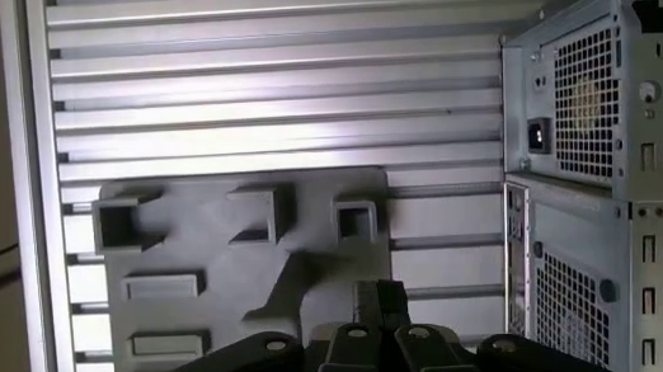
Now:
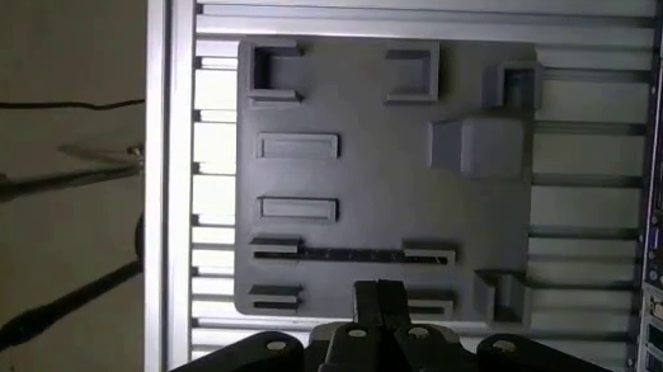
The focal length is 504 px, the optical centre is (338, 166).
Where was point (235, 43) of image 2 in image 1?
[97, 189]
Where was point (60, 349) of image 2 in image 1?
out of view
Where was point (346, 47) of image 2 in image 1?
[199, 186]
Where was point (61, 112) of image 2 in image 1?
hidden
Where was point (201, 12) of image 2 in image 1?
[63, 160]
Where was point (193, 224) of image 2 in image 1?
[76, 360]
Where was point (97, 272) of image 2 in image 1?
hidden
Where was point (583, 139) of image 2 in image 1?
[440, 253]
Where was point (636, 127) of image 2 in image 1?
[493, 237]
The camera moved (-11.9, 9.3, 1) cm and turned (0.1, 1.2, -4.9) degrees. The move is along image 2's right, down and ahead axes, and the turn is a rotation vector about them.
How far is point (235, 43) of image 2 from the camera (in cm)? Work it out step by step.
In image 1: (97, 189)
Lens distortion: small
With the camera's turn undone = (97, 189) rotated by (-0.1, -1.2, 4.9) degrees = (83, 169)
Shift in x = 83 − 235 = -152 px
Pixels from centre = 83 − 338 = -255 px
Depth = (focal length × move right − pixels from centre × move ahead) ÷ shift = (504 × (-11.9) − (-255) × 1) ÷ (-152) = (-5997.6 − (-255)) ÷ (-152) = -5742.6 ÷ (-152) = 37.8 cm
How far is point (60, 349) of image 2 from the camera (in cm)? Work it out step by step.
In image 1: out of view, so can't triangulate
Depth ≈ 118.5 cm
